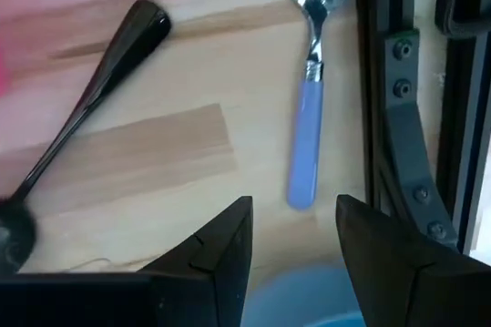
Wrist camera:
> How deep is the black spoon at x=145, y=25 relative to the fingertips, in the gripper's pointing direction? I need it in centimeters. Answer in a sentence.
Along the gripper's pointing direction, the black spoon at x=145, y=25 lies ahead of the fingertips by 5.7 centimeters.
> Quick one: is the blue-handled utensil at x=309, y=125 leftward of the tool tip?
no
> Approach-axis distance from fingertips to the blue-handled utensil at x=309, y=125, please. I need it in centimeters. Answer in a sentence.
The axial distance from the jaws to the blue-handled utensil at x=309, y=125 is 7.6 centimeters.
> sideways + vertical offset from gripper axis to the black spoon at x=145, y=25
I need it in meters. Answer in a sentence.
The gripper should go 0.071 meters to the left and 0.067 meters up.
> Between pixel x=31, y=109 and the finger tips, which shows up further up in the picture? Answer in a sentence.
Pixel x=31, y=109 is further up in the picture.
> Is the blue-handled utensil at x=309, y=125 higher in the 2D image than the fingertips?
Yes.
